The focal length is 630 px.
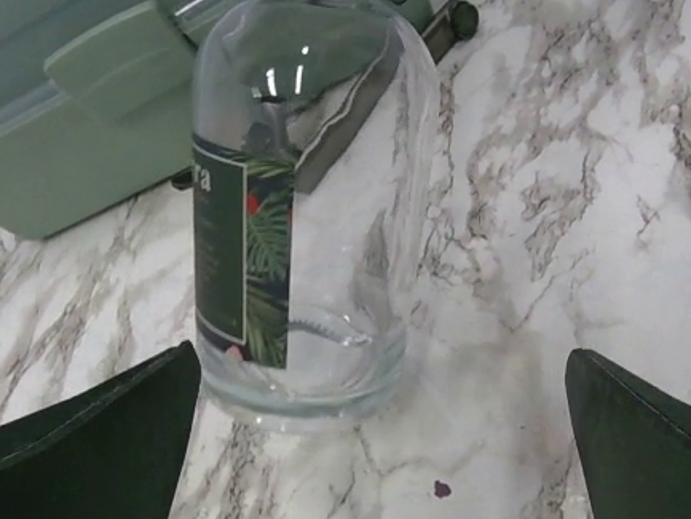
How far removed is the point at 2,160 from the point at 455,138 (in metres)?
0.34

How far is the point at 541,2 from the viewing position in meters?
0.46

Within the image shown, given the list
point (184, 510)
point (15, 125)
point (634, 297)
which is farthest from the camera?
point (15, 125)

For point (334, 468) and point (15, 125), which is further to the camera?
point (15, 125)

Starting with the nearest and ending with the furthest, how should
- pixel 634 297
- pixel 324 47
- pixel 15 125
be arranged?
pixel 324 47
pixel 634 297
pixel 15 125

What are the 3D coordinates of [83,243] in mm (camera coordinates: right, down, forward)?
(-220, -13, 553)

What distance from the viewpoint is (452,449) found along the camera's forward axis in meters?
0.30

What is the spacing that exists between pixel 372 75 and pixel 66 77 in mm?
305

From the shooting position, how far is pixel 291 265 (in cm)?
22.1

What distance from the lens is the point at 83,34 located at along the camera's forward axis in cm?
41.8

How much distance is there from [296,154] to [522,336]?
173mm

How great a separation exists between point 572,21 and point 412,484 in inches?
13.11

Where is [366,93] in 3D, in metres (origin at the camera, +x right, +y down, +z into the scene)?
(0.007, -0.053, 0.204)

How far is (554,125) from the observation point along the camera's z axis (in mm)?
388

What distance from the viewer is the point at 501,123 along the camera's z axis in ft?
1.34

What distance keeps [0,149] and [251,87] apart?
349 millimetres

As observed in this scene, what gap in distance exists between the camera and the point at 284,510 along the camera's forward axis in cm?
32.8

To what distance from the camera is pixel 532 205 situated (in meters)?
0.36

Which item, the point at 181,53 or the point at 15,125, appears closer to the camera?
the point at 181,53

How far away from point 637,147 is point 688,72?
0.06 m

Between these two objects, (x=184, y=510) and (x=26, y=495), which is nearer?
(x=26, y=495)

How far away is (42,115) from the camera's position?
1.514 ft

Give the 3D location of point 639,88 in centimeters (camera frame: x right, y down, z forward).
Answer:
(18.1, -10.6, 37.3)
